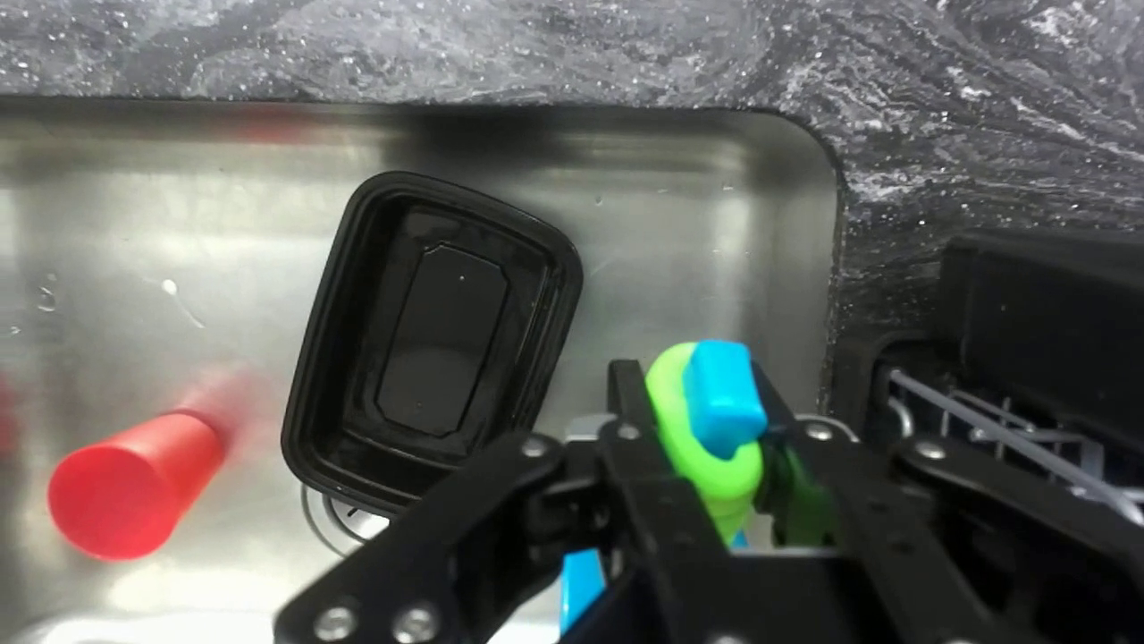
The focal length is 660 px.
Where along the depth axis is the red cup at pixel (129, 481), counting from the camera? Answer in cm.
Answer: 41.1cm
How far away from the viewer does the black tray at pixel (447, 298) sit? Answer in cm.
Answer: 46.3cm
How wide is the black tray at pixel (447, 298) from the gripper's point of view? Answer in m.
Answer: 0.157m
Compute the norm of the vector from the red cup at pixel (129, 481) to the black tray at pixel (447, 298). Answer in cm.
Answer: 22.9cm
